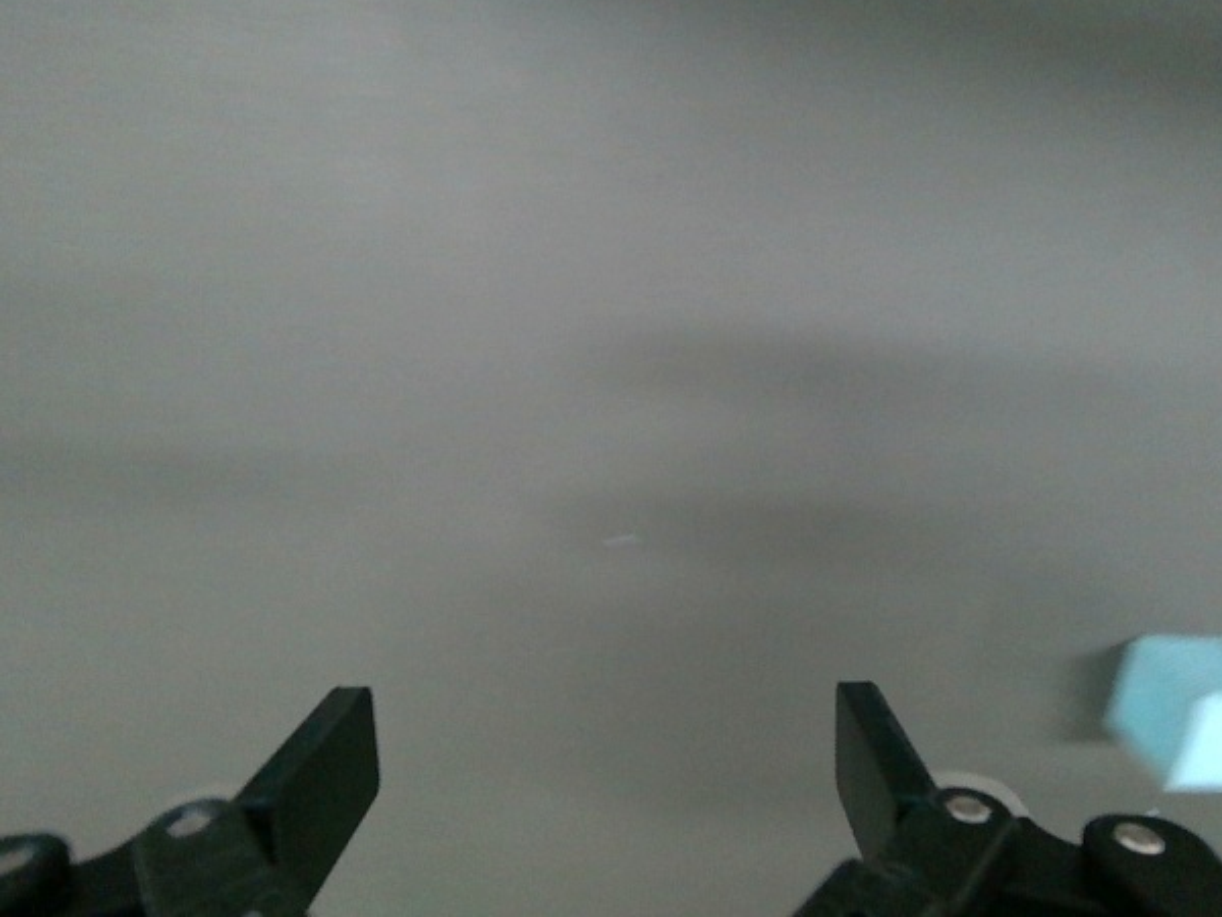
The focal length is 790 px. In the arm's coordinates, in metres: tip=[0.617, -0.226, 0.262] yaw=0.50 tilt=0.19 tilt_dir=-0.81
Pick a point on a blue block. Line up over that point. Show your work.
Blue block: pixel (1200, 710)
Spot straight below the gripper: (612, 420)
Offset right in the image ≈ 0.315 m
Offset up in the image ≈ -0.160 m
Image right, in the arm's axes = (cos(yaw), sin(yaw)) = (cos(0.50), sin(0.50)) = (0.878, 0.479)
Image up, in the arm's axes = (-sin(yaw), cos(yaw)) = (-0.479, 0.878)
Move = offset right × image right + offset up × image up = 0.315 × (0.878, 0.479) + (-0.160) × (-0.479, 0.878) = (0.353, 0.010) m
New position = tip + move = (0.617, -0.226) + (0.353, 0.010) = (0.970, -0.216) m
Distance to move = √(0.353² + 0.010²) = 0.353 m
Already lined up (within 0.02 m)? 0.353 ≥ 0.02, so no
